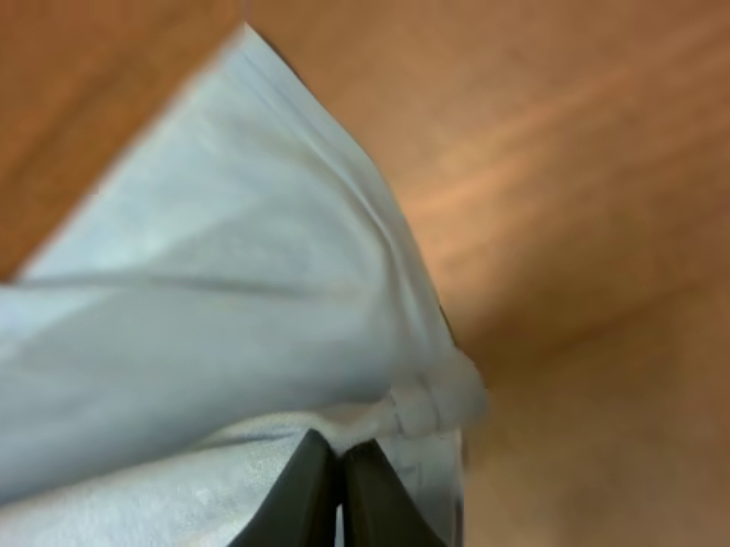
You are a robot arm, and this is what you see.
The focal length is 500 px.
<question>Let me know whether the spot at pixel x=6, y=275 is farther from the camera than 10 cm. True or false?</question>
<answer>true</answer>
<question>Tell me how far into the scene the spot at pixel x=516, y=345 sits, measured from the camera. A rough figure will do. Answer in a sentence.</question>
<answer>I'd estimate 18 cm.</answer>
<question>distance from camera to the spot at pixel x=96, y=371? A rough figure will do. Answer in a sentence.</question>
<answer>The camera is 21 cm from the spot at pixel x=96, y=371.</answer>
<question>What's the depth of the spot at pixel x=332, y=186 in this frame? A rough figure will do. Answer in a sentence.</question>
<answer>It's about 18 cm away.</answer>
<question>Looking at this photo, what's the depth of the spot at pixel x=418, y=31? A rough figure will do. Tell me briefly.</question>
<answer>18 cm or so.</answer>
<question>Report the depth value at the spot at pixel x=22, y=81. A rough figure will do. Answer in a sentence.</question>
<answer>Its depth is about 22 cm.</answer>
